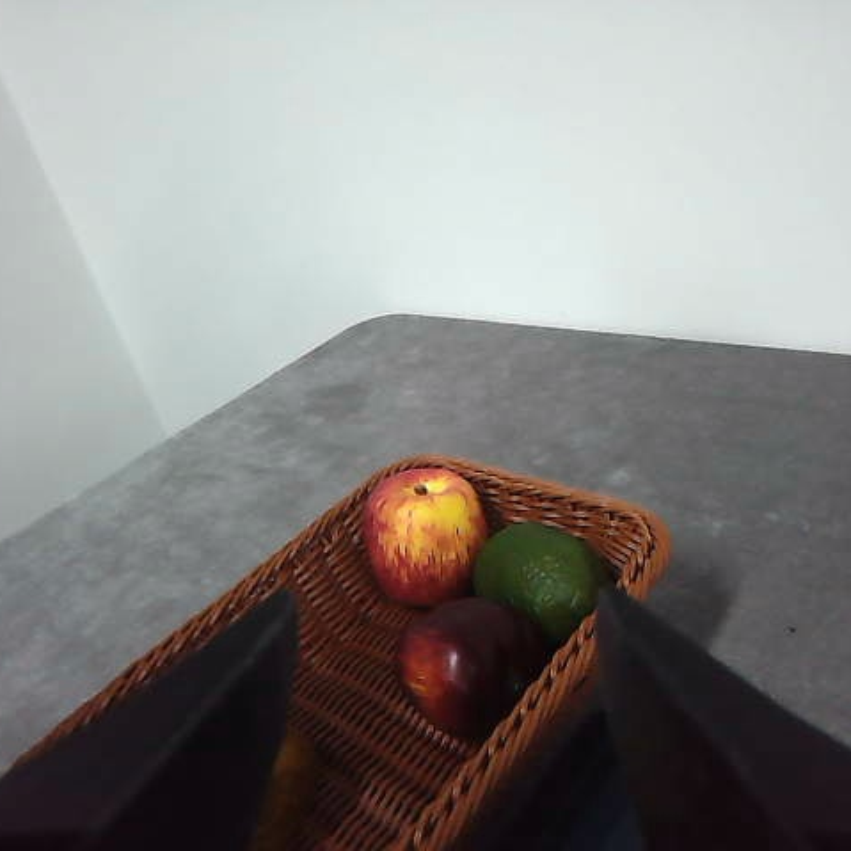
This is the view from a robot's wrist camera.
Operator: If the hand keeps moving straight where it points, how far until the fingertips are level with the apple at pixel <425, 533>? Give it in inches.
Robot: The along-axis distance from the fingertips to the apple at pixel <425, 533> works out to 10.5 in.
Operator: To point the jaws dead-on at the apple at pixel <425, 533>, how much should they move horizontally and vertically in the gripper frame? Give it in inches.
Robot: In the end effector's frame, pointing the fingers straight at the apple at pixel <425, 533> calls for a shift of 0.4 in left and 5.3 in down.
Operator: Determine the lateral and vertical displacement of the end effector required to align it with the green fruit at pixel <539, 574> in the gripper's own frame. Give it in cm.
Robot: To center the green fruit at pixel <539, 574> on the tool axis, the gripper moves 4.6 cm right and 13.3 cm down.
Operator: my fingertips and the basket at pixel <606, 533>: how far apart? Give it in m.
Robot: Distance from the claw tips to the basket at pixel <606, 533> is estimated at 0.297 m.
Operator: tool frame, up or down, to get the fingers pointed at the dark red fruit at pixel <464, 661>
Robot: In the gripper's frame, the vertical direction toward the dark red fruit at pixel <464, 661> is down.
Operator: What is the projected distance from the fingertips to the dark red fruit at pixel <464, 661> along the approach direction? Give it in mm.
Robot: Ignoring sideways offset, the dark red fruit at pixel <464, 661> is ahead of the fingertips along the gripper's pointing direction by 177 mm.
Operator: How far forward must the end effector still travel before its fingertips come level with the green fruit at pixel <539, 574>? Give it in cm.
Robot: Along where the gripper points, the separation between its tips and the green fruit at pixel <539, 574> is 22.4 cm.
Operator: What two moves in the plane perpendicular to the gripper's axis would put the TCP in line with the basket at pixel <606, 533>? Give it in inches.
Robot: In the tool frame, pointing the fingers straight at the basket at pixel <606, 533> calls for a shift of 3.3 in right and 5.0 in down.
